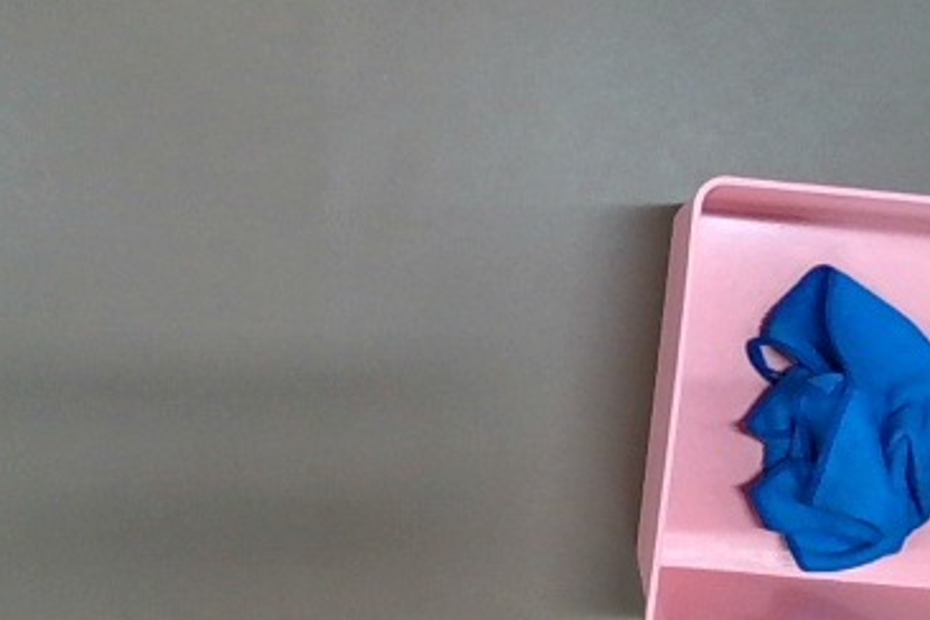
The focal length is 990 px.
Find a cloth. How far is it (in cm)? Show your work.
Location: (862, 425)
Opposite edges: (753, 340), (929, 516)
Size in the image = sqrt((929 - 753)**2 + (516 - 340)**2) = 249 px
Real size ~ 14.6 cm
Distance = focal length * real size / size in the image = 990 * 14.6 / 249 = 58.0 cm
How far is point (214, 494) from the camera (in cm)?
61.2
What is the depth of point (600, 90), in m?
0.57
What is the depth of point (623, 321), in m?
0.59
